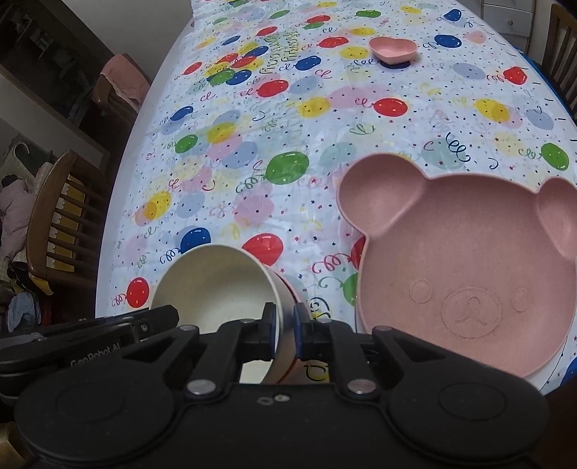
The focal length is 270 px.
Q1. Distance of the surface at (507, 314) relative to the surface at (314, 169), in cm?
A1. around 23.8 cm

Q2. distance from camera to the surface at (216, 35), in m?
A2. around 0.534 m

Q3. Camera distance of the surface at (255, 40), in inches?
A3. around 18.0 in

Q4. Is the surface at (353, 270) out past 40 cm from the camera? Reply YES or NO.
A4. NO

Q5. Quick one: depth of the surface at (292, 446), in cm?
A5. around 3.8 cm

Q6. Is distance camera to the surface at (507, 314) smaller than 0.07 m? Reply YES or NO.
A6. NO

